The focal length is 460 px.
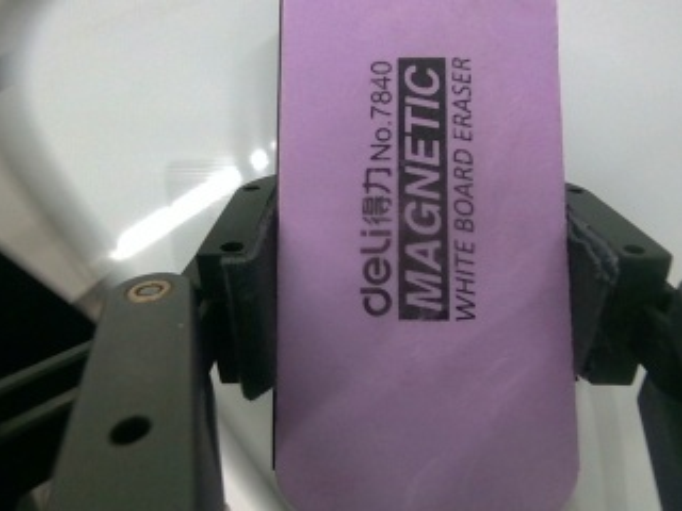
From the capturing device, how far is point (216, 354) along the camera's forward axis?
0.287 feet

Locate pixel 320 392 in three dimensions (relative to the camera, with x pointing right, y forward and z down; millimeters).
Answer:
(-4, 92, 27)

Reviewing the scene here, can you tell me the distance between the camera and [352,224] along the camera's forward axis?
0.308 ft

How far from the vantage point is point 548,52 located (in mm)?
94

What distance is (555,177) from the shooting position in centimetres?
9.2

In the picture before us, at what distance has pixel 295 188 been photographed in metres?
0.096

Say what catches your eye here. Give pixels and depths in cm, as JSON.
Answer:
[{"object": "purple eraser", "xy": [423, 245], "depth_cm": 9.2}]

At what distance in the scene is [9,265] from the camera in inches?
44.79

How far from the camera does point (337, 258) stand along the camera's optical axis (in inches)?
3.68

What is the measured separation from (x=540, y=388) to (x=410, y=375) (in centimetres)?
2.6

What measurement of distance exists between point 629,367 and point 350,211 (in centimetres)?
6.2

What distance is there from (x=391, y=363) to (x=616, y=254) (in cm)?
4.6

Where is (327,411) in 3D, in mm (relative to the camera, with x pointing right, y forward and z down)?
(-3, 91, 31)

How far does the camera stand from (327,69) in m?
0.098

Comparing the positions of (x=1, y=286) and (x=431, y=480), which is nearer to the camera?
(x=431, y=480)

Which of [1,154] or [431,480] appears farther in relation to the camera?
[1,154]

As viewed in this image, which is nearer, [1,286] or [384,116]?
[384,116]

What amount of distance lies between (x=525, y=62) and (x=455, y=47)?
1.5 cm
